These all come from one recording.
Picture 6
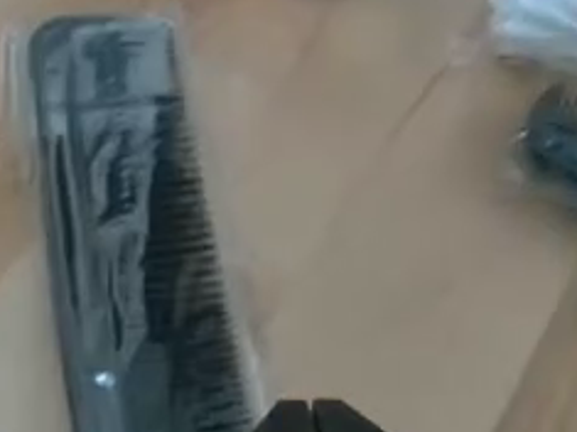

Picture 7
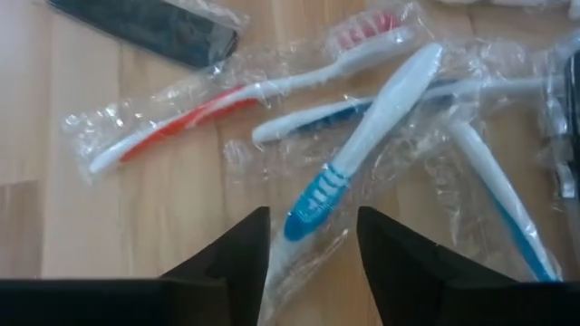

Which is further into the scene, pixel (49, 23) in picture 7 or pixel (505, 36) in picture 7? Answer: pixel (49, 23) in picture 7
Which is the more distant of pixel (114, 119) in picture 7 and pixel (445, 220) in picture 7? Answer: pixel (114, 119) in picture 7
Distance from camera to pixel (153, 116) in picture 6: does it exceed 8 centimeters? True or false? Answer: True.
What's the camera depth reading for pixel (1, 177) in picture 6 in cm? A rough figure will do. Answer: 15
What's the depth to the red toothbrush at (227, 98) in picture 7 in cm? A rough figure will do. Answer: 14
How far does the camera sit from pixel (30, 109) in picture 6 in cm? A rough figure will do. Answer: 15
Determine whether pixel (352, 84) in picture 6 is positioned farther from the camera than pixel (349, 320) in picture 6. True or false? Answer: True.
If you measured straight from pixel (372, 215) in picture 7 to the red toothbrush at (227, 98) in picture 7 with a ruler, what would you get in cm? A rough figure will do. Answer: 9
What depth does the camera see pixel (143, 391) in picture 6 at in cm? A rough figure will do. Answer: 13
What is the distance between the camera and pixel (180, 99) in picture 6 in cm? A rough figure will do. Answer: 16
